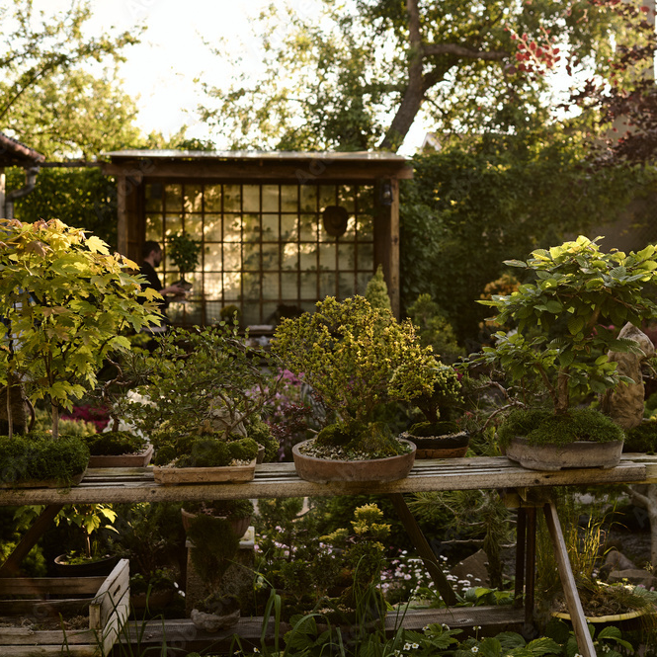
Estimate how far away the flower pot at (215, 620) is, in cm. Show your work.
Edges: (190, 617), (239, 618)
Physical span ≈ 20.5 cm
Span in the image = √((239 - 190)² + (618 - 617)²) = 49 px
Focal length ≈ 750 px
Depth = focal length × physical span / span in the image = 750 × 20.5 / 49 = 313.8 cm
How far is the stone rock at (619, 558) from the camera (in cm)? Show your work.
Edges: (609, 550), (636, 568)
Physical span ≈ 19.7 cm
Span in the image = √((636 - 609)² + (568 - 550)²) = 32 px
Depth = focal length × physical span / span in the image = 750 × 19.7 / 32 = 461.7 cm
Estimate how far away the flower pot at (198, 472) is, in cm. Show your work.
Edges: (154, 477), (254, 470)
Physical span ≈ 39.0 cm
Span in the image = √((254 - 154)² + (477 - 470)²) = 100 px
Depth = focal length × physical span / span in the image = 750 × 39.0 / 100 = 292.5 cm
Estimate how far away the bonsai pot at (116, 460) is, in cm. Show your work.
Edges: (88, 465), (153, 453)
Physical span ≈ 29.7 cm
Span in the image = √((153 - 88)² + (465 - 453)²) = 66 px
Depth = focal length × physical span / span in the image = 750 × 29.7 / 66 = 337.5 cm
